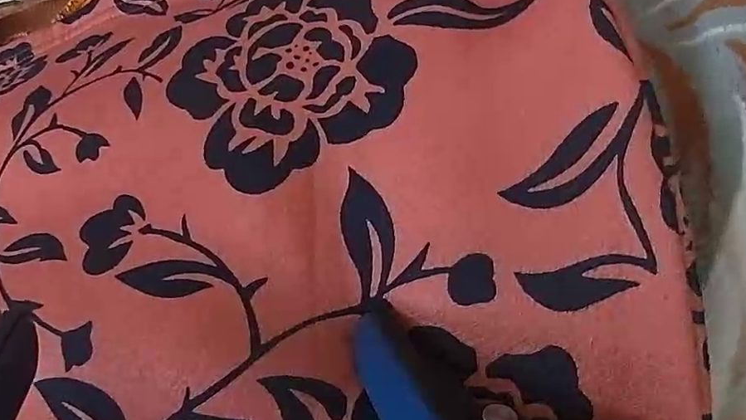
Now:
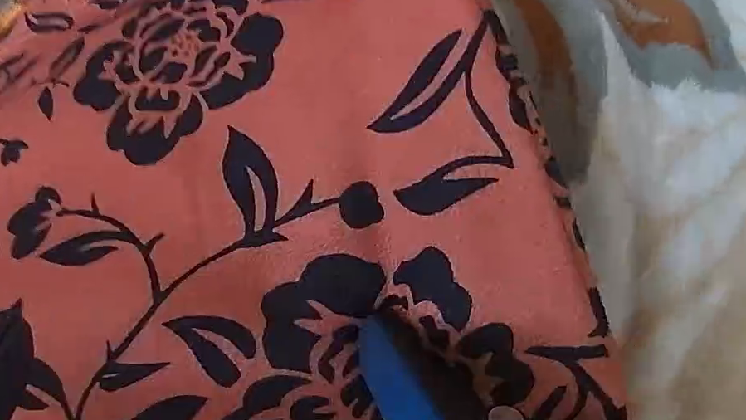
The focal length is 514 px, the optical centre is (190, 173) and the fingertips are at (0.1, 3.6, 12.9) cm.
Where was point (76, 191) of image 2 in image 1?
[165, 208]
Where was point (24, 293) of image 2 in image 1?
[95, 315]
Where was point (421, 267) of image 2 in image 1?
[542, 366]
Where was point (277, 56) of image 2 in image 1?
[408, 92]
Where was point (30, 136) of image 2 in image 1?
[112, 132]
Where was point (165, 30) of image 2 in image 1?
[278, 35]
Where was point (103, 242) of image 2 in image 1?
[194, 275]
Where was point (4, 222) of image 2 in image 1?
[76, 228]
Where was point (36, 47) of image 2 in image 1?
[124, 29]
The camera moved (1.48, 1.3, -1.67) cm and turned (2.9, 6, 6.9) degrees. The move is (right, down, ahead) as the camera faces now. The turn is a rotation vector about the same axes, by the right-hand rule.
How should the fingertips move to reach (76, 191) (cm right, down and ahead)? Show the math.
Match in image 1: (165, 208)
Lens distortion: small
Without the rotation = (165, 208) rotated by (-2.9, -6, -6.9) degrees = (116, 241)
Parallax in y = 241 - 191 = 50 px
Pixels from centre = 241 - 173 = 68 px
Depth = (focal length * move down - pixels from centre * move ahead) / parallax = (514 * 1.3 - 68 * (-1.67)) / 50 = (668.2 - (-113.56)) / 50 = 781.76 / 50 = 15.6 cm
Right of the camera = (x - centre x) * depth / focal length = (76 - 190) * 15.6 / 514 = -3.5 cm
Down from the camera = (y - centre y) * depth / focal length = (191 - 173) * 15.6 / 514 = 0.5 cm
Offset = (right, down, depth) - fingertips = (-3.5, 0.5, 15.6) - (0.1, 3.6, 12.9) = (-3.6, -3.1, 2.7) cm
Is that point where the fingertips would close? no
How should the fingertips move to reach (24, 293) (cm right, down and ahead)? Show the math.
Match in image 1: (95, 315)
Lens distortion: small
Without the rotation = (95, 315) rotated by (-2.9, -6, -6.9) degrees = (56, 361)
Parallax in y = 361 - 293 = 68 px
Pixels from centre = 361 - 173 = 188 px
Depth = (focal length * move down - pixels from centre * move ahead) / parallax = (514 * 1.3 - 188 * (-1.67)) / 68 = (668.2 - (-313.96)) / 68 = 982.16 / 68 = 14.4 cm
Right of the camera: about -4.9 cm
Down from the camera: about 3.6 cm
Offset = (right, down, depth) - fingertips = (-4.9, 3.6, 14.4) - (0.1, 3.6, 12.9) = (-5.0, 0.0, 1.5) cm
Is that point where the fingertips would close? no
